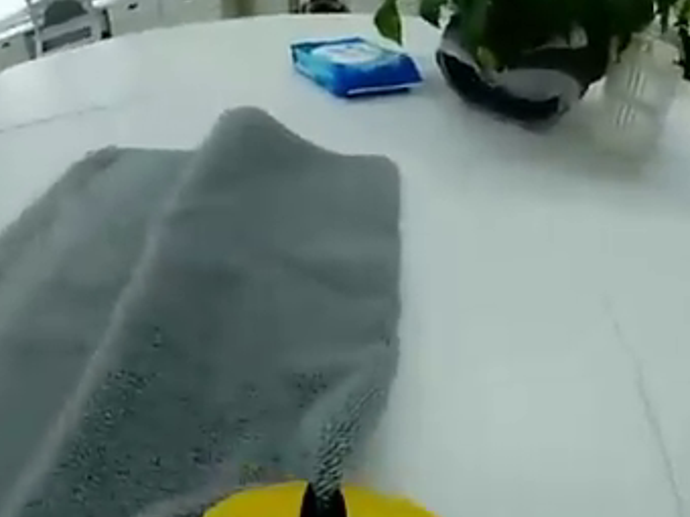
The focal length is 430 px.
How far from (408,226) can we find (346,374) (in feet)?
0.448

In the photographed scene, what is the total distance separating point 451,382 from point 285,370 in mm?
80

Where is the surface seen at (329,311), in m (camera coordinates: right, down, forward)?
(-0.007, 0.026, 0.212)

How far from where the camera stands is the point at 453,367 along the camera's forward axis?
0.667ft

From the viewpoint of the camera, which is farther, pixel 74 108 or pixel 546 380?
pixel 74 108

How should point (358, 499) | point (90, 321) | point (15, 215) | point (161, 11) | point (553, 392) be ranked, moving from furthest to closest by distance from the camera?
point (161, 11)
point (15, 215)
point (90, 321)
point (553, 392)
point (358, 499)

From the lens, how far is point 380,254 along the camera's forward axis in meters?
0.252

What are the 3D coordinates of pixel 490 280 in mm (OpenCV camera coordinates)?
(89, 13, 252)

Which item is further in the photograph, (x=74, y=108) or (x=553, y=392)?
(x=74, y=108)

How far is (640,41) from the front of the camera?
31.3cm

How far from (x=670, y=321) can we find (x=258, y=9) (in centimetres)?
366.2

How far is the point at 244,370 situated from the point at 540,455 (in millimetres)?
141

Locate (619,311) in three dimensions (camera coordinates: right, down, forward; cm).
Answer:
(17.7, 3.1, 23.4)

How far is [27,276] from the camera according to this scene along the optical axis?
0.241m

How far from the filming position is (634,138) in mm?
384

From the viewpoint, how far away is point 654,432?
0.554ft

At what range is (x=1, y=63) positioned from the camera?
87.29 inches

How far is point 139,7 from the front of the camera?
2.177 metres

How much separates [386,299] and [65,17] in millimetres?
3054

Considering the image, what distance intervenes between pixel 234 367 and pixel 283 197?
131mm

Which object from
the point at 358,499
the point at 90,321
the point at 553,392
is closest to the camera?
the point at 358,499

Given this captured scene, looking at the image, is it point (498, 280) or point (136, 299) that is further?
point (498, 280)

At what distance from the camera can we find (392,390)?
0.636 ft
